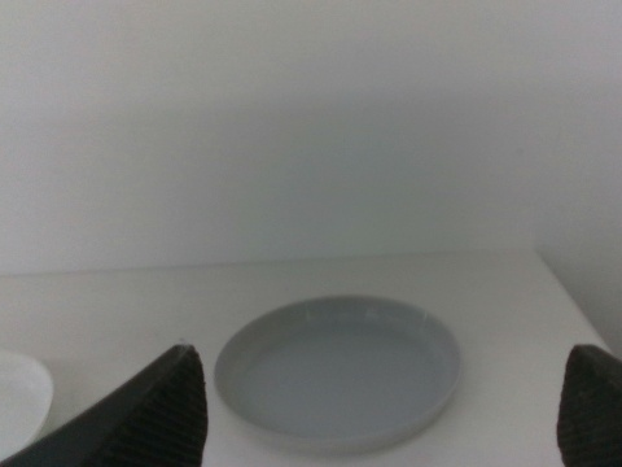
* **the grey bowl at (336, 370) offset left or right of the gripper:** left: 2 centimetres
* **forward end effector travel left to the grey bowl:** 30 centimetres
